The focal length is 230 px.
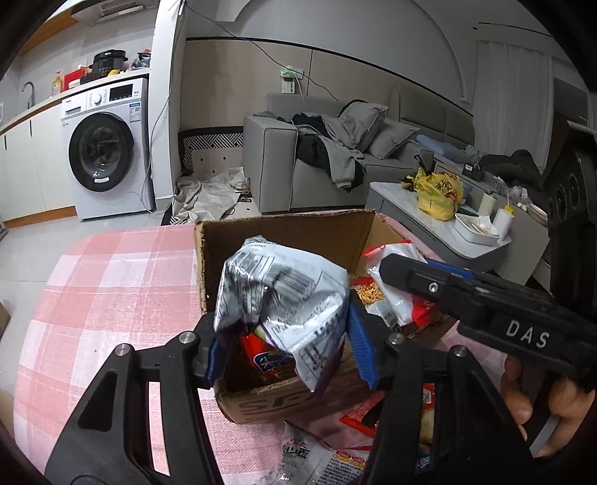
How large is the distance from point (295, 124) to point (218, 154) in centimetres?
96.9

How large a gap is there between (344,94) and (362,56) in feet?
2.09

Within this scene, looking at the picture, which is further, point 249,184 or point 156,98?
point 249,184

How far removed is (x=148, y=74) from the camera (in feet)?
3.78

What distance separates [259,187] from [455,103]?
12.827 ft

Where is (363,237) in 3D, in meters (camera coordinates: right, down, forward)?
(0.116, 0.006, 0.356)

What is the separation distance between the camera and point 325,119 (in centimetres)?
188.2

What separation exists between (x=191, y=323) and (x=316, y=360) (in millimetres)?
254

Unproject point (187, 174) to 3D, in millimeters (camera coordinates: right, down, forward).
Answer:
(-1098, -630, 2222)

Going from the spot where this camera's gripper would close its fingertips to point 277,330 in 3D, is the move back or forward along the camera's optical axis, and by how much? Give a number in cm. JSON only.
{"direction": "back", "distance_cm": 2.9}

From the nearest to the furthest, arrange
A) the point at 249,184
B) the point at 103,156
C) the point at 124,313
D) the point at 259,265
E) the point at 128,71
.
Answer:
the point at 259,265 → the point at 124,313 → the point at 128,71 → the point at 103,156 → the point at 249,184

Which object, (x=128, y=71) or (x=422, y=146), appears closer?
(x=128, y=71)

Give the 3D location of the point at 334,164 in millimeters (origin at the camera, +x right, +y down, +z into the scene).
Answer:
(311, -500, 1591)

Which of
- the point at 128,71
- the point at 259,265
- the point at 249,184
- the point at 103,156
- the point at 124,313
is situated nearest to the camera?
the point at 259,265

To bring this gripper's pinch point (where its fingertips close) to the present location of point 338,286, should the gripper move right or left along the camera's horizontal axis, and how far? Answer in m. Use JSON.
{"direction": "right", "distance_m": 0.023}

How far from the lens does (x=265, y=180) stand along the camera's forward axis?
1.59m

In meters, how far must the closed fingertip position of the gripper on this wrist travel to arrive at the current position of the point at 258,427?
0.19

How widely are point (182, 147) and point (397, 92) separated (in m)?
2.67

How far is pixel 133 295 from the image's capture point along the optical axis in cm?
30.9

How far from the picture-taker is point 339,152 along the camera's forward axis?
1607 millimetres

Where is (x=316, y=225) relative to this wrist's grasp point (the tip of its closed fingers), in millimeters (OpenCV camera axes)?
(36, -47, 185)

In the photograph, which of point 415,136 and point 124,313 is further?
point 415,136

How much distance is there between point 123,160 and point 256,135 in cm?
105.8

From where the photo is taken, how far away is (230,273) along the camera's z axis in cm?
9.9

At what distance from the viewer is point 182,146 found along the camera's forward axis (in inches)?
80.11

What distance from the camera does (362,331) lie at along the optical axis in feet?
0.28

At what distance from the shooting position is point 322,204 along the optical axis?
1.84 m
